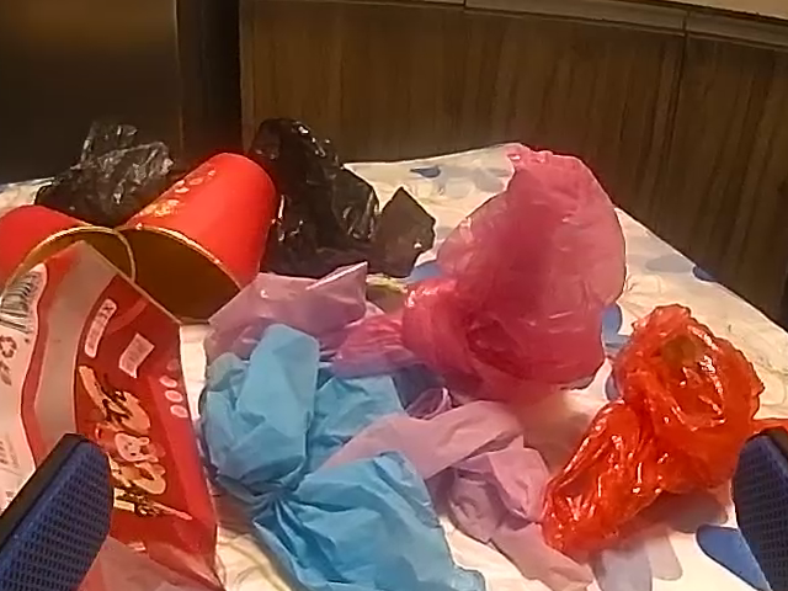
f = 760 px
Input: the red cup at [202, 237] or the pink bag at [510, 314] nearer to camera
Output: pink bag
Input: How much is the width of the pink bag at [510, 314]? In cm, please.
Output: 7.1
Input: Estimate the camera's range to the black plastic bag at [120, 170]. In cm, please.
Output: 42.9
Input: The pink bag at [510, 314] length? In cm, please.
Output: 10.0
